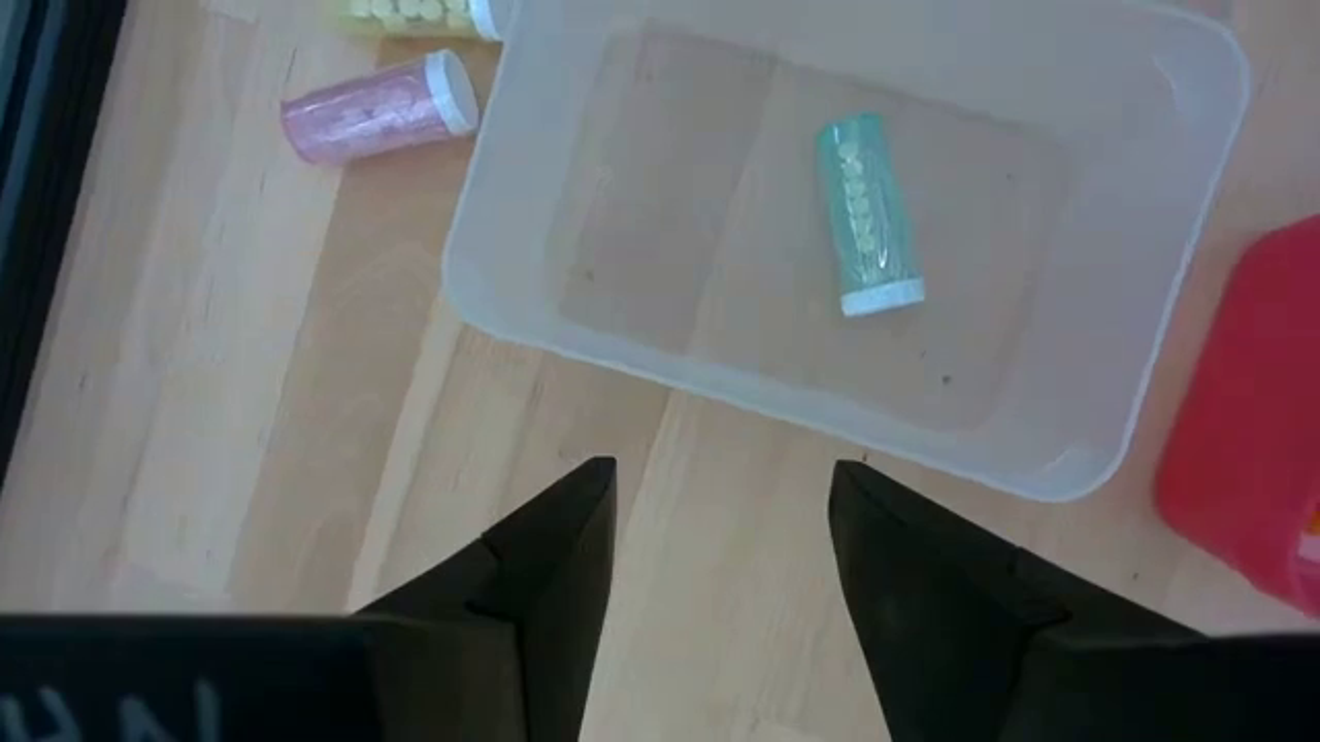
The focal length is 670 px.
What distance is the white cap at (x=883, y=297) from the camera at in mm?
208
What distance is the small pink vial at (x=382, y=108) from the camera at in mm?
228
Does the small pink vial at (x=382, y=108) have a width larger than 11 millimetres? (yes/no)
yes
